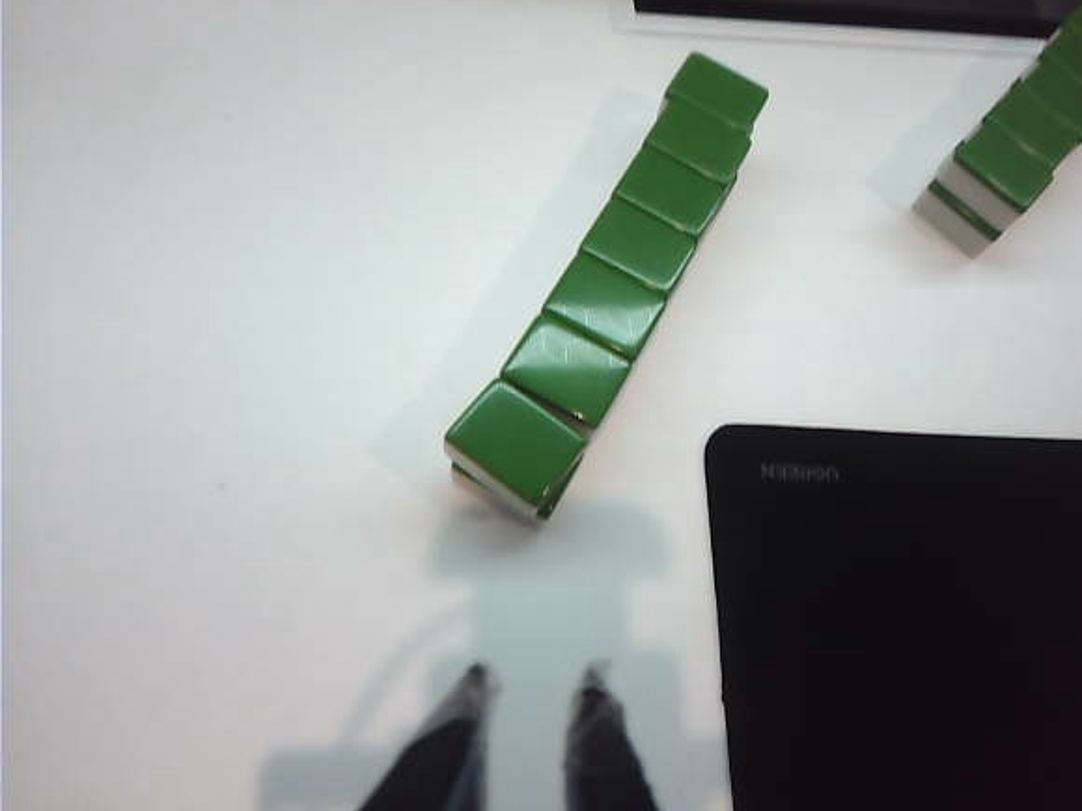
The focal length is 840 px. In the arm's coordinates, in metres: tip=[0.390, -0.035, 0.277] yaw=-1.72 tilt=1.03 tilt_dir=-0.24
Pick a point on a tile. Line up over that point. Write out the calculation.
Tile: pixel (562, 368)
Spot straight below the gripper: (480, 801)
Gap right in the picture ≈ 0.016 m
Gap up in the picture ≈ 0.147 m
Picture right, in the arm's axes = (cos(yaw), sin(yaw)) = (cos(-1.72), sin(-1.72)) = (-0.149, -0.989)
Picture up, in the arm's axes = (-sin(yaw), cos(yaw)) = (0.989, -0.149)
Move = gap right · picture right + gap up · picture up = 0.016 · (-0.149, -0.989) + 0.147 · (0.989, -0.149) = (0.143, -0.038) m
New position = tip + move = (0.390, -0.035) + (0.143, -0.038) = (0.533, -0.073) m
Distance to move = √(0.143² + (-0.038)²) = 0.148 m
Lined up already (within 0.02 m)? 0.148 ≥ 0.02, so no
